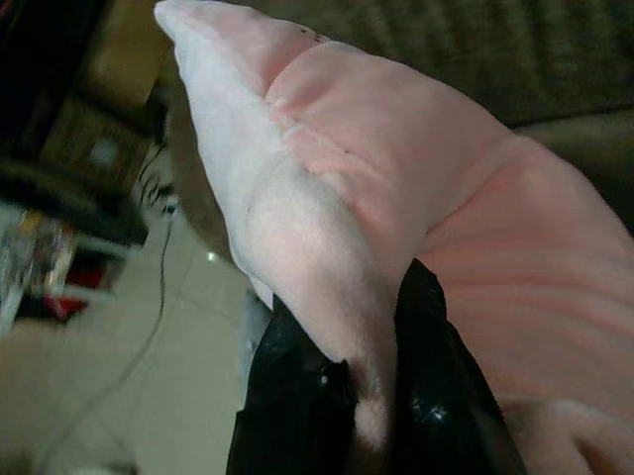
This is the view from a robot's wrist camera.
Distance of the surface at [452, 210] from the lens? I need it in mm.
It's roughly 126 mm from the lens.
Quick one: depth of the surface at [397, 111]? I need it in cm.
Approximately 10.1 cm.
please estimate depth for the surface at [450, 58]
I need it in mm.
I'd estimate 421 mm.
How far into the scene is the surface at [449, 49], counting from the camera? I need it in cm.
The camera is 41.5 cm from the surface at [449, 49].
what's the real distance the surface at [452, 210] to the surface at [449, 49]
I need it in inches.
approx 14.0 in
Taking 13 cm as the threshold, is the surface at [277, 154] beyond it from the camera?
No
